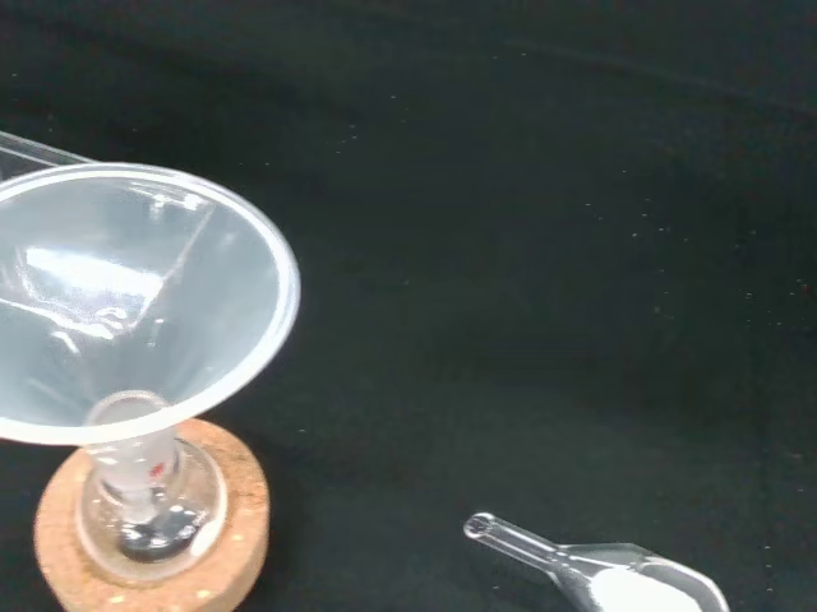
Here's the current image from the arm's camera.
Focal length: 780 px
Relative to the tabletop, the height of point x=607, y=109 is 0.0 centimetres.
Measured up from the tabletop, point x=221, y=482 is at 3.7 centimetres.
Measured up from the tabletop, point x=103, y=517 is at 4.2 centimetres.
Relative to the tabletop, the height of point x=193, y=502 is 4.3 centimetres.
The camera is 30.2 centimetres above the tabletop.
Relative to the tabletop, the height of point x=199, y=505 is 4.1 centimetres.
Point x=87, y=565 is 3.1 centimetres above the tabletop.
